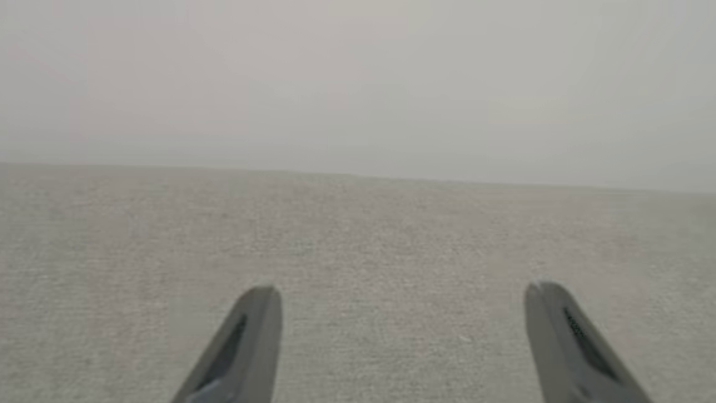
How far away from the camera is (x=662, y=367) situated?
0.774ft

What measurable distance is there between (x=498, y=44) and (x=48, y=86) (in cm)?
38.8

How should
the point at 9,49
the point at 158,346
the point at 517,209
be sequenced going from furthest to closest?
the point at 9,49 → the point at 517,209 → the point at 158,346

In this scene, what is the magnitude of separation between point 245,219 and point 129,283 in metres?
0.07

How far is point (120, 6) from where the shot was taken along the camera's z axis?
1.641 feet

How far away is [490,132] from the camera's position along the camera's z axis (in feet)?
1.96

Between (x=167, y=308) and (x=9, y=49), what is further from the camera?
(x=9, y=49)

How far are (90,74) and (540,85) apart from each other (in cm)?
39.9

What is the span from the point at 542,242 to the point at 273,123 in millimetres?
321

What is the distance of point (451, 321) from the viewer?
0.833ft

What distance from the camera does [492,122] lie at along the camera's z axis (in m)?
0.59

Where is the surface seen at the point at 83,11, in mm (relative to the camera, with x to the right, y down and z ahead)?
(-217, -151, 499)

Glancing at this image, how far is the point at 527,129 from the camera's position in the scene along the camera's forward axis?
600mm

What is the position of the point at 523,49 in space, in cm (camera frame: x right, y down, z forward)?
(15.2, -14.1, 55.6)

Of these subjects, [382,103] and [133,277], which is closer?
[133,277]

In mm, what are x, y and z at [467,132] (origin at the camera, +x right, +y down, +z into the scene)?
(106, -69, 593)

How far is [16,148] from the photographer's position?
1.782 feet

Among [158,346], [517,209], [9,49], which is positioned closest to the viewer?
[158,346]

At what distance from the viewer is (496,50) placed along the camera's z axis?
0.55 meters

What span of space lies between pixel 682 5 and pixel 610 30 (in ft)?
0.24

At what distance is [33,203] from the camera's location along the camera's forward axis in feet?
1.04

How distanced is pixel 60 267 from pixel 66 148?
1.013 ft

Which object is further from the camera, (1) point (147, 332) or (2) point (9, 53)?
(2) point (9, 53)
